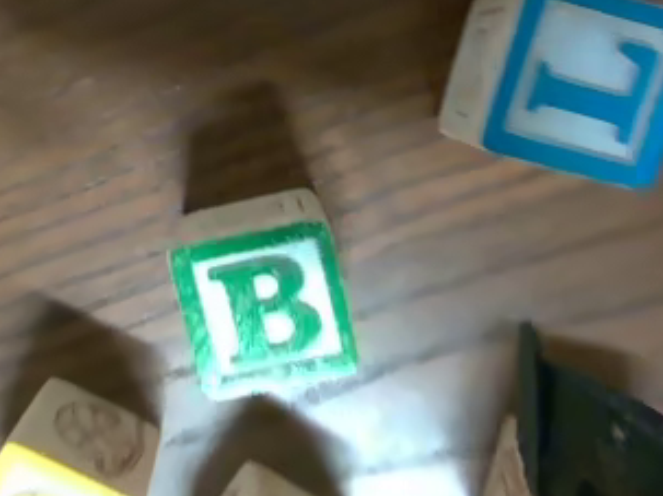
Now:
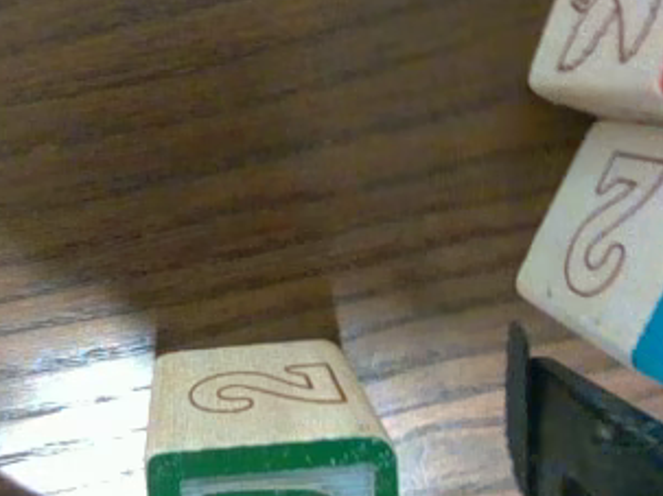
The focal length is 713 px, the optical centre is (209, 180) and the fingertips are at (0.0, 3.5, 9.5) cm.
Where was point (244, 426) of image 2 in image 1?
[230, 227]
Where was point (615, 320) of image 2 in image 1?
[477, 123]
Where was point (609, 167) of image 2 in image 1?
[476, 24]
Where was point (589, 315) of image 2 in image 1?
[465, 126]
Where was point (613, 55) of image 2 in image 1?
out of view
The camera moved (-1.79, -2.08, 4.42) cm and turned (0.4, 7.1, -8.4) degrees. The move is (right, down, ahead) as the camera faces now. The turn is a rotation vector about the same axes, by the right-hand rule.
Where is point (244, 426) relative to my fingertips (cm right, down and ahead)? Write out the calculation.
In image 1: (230, 227)
Lens distortion: small
Without the rotation = (230, 227) rotated by (-0.4, -7.1, 8.4) degrees = (134, 228)
Shift in y = 228 − 426 = -198 px
Pixels from centre = 228 − 180 = 48 px
Depth = (focal length × move down − pixels from centre × move ahead) ÷ shift = (713 × (-2.08) − 48 × 4.42) ÷ (-198) = (-1483.04 − 212.16) ÷ (-198) = -1695.2 ÷ (-198) = 8.6 cm
Right of the camera = (x − centre x) × depth ÷ focal length = (244 − 209) × 8.6 ÷ 713 = 0.4 cm
Down from the camera = (y − centre y) × depth ÷ focal length = (426 − 180) × 8.6 ÷ 713 = 3.0 cm
Offset = (right, down, depth) − fingertips = (0.4, 3.0, 8.6) − (0.0, 3.5, 9.5) = (0.4, -0.5, -0.9) cm
Between the fingers? yes
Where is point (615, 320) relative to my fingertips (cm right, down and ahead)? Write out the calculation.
In image 1: (477, 123)
Lens distortion: small
Without the rotation = (477, 123) rotated by (-0.4, -7.1, 8.4) degrees = (385, 162)
Shift in x = 385 − 615 = -230 px
Pixels from centre = 385 − 209 = 176 px
Depth = (focal length × move right − pixels from centre × move ahead) ÷ shift = (713 × (-1.79) − 176 × 4.42) ÷ (-230) = (-1276.27 − 777.92) ÷ (-230) = -2054.19 ÷ (-230) = 8.9 cm
Right of the camera = (x − centre x) × depth ÷ focal length = (615 − 209) × 8.9 ÷ 713 = 5.1 cm
Down from the camera = (y − centre y) × depth ÷ focal length = (320 − 180) × 8.9 ÷ 713 = 1.7 cm
Offset = (right, down, depth) − fingertips = (5.1, 1.7, 8.9) − (0.0, 3.5, 9.5) = (5.1, -1.8, -0.6) cm
Between the fingers? no
